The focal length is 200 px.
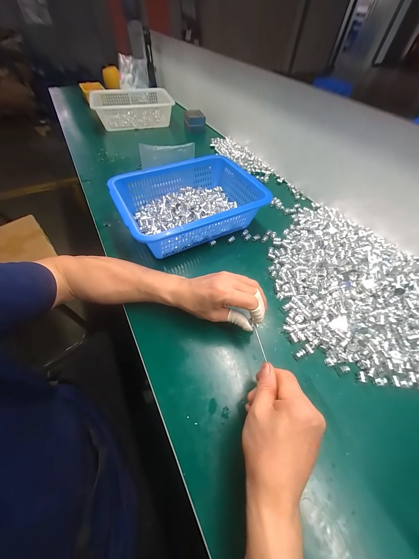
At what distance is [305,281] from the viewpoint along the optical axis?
402 millimetres

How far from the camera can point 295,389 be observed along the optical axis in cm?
22.5

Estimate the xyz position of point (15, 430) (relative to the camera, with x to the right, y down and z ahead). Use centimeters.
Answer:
(-21.1, 16.5, 22.3)

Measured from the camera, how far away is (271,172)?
663 millimetres

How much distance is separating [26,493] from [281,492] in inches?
9.62

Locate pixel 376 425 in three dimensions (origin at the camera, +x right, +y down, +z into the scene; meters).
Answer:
(0.230, 0.201, 0.281)

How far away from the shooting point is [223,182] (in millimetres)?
554

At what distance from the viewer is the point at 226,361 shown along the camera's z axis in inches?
12.78

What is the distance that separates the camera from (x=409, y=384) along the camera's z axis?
30.9cm

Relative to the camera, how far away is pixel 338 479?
0.249 meters

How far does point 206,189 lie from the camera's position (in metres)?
0.543

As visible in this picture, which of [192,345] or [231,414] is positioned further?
[192,345]

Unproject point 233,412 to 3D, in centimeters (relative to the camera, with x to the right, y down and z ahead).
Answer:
(3.5, 19.1, 29.4)

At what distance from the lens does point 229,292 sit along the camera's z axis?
0.279 meters

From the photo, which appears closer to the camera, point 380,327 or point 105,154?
point 380,327

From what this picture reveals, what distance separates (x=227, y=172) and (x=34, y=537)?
65.9 cm

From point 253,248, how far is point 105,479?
491 millimetres

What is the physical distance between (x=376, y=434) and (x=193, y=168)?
608 millimetres

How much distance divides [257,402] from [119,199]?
40.5 centimetres

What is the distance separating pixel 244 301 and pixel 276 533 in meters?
0.210

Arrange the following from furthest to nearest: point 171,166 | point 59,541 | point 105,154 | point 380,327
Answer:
point 105,154, point 171,166, point 380,327, point 59,541

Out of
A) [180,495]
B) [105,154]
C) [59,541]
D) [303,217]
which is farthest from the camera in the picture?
[105,154]
